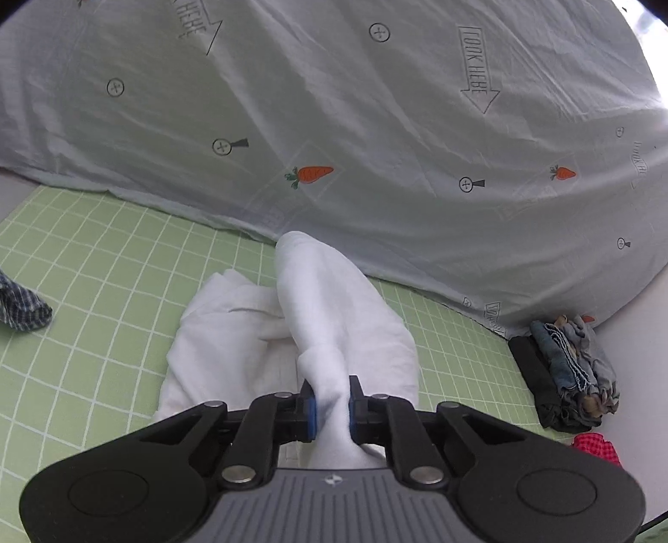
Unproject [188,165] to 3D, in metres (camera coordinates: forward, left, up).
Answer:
(0.417, 0.211, 0.160)

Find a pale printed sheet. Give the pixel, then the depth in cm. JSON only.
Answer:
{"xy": [376, 123], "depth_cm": 42.8}

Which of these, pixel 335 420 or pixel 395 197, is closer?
pixel 335 420

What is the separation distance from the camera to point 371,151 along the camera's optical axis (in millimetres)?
458

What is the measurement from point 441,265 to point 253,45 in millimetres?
525

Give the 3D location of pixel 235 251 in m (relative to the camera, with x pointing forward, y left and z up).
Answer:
(0.453, 0.143, 0.031)

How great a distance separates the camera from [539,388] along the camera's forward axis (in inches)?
23.40

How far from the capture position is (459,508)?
0.044 meters

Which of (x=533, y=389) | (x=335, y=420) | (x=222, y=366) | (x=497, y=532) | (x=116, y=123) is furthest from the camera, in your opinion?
(x=533, y=389)

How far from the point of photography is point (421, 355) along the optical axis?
0.499 m

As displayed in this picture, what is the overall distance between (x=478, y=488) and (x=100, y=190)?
526mm

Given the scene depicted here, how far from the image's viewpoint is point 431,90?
0.397 m

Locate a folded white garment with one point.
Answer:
[265,337]

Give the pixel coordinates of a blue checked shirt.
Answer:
[17,303]

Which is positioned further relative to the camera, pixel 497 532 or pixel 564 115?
pixel 564 115

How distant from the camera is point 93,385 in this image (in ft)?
0.715

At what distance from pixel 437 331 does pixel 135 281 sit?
512 millimetres

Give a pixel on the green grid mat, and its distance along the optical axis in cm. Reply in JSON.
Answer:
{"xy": [98, 273], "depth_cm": 30.0}

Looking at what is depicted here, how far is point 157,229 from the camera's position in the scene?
0.398 m

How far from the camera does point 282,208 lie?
0.502 meters

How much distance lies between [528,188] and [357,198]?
33.1cm
